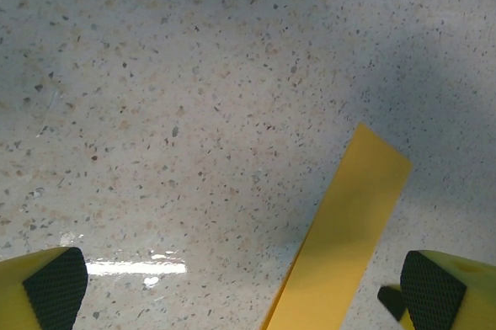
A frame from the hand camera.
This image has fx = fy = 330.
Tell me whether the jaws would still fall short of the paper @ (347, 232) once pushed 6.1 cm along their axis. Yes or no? Yes
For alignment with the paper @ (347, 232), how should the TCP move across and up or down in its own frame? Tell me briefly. The gripper should go 8.8 cm right and 11.9 cm down.
